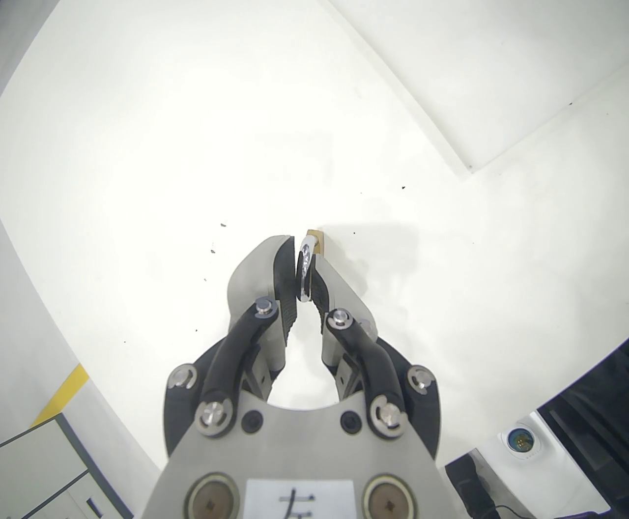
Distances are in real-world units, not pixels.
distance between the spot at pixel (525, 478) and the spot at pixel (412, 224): 0.67 metres
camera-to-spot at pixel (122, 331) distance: 0.22 metres
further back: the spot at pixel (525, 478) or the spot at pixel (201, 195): The spot at pixel (525, 478)
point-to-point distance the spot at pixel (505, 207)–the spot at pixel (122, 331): 0.34 metres
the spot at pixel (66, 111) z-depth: 0.22 metres
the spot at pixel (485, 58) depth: 0.14 metres
